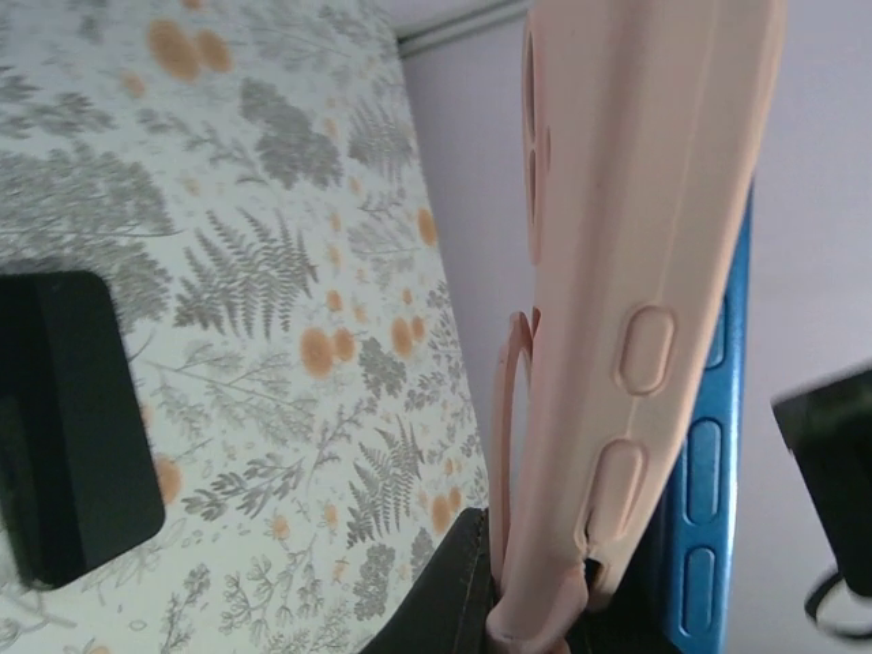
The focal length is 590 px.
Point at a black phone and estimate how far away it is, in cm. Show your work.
Position in the image: (34, 320)
Endpoints: (22, 276), (97, 566)
Span in the image = √((97 - 22)² + (566 - 276)²) = 300 px
Actual span ≈ 14.5 cm
Distance from the camera = focal length × actual span / span in the image = 590 × 14.5 / 300 = 28.5 cm
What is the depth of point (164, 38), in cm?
39.2
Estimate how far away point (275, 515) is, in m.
0.415
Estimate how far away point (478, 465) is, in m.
0.764
